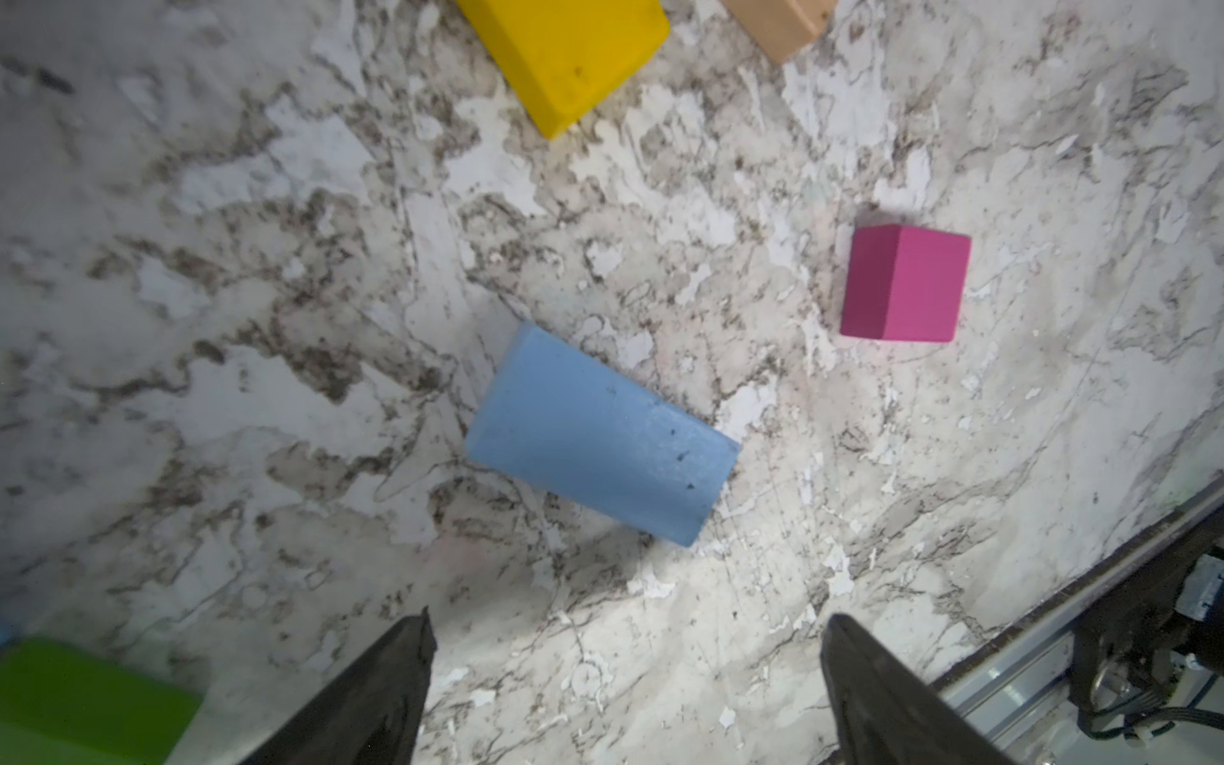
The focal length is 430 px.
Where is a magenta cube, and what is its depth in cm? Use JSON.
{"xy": [907, 261], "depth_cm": 11.8}
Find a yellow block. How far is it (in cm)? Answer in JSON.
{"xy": [567, 49], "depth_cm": 8.0}
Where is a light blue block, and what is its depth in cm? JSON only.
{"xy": [571, 428], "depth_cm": 9.4}
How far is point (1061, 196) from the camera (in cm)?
16.3
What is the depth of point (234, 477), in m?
0.087
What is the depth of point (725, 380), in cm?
12.5
